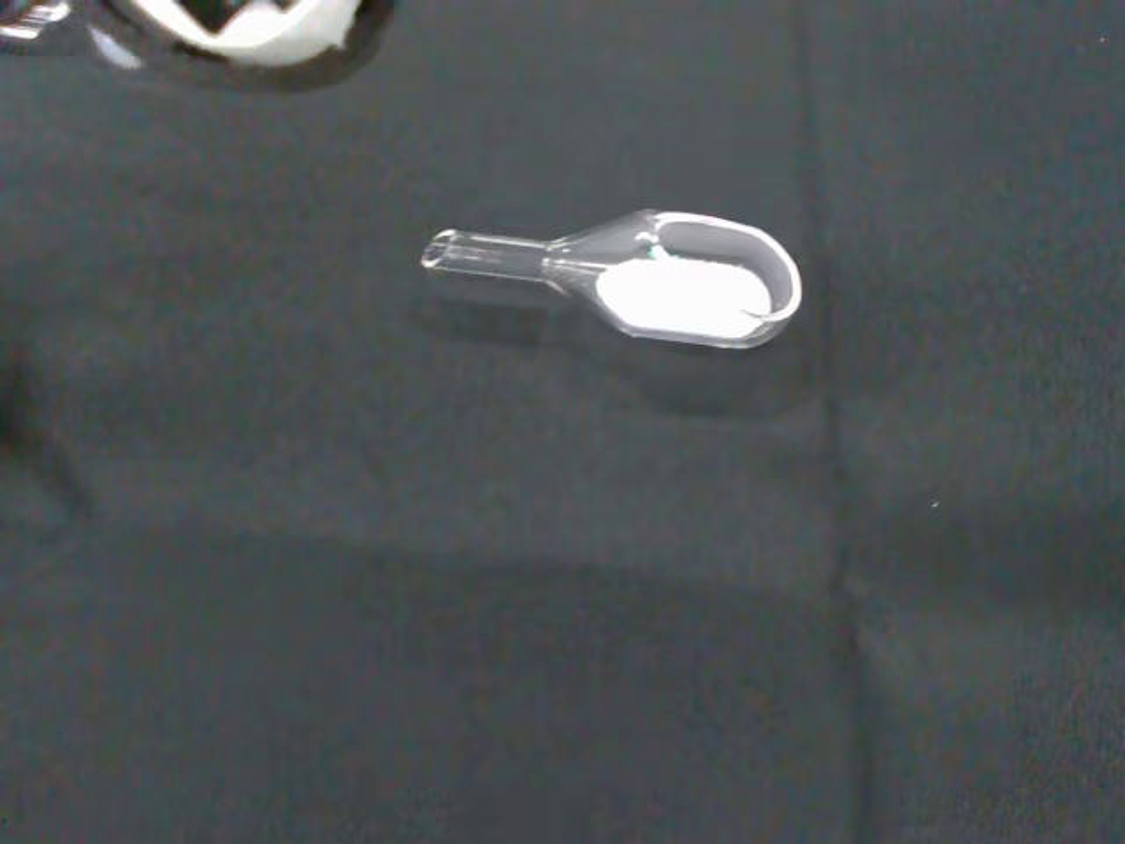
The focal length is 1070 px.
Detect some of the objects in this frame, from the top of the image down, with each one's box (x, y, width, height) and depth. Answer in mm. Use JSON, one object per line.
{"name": "clear glass weighing scoop", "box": [422, 211, 380, 137], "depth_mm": 304}
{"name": "white powder", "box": [596, 258, 176, 81], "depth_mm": 303}

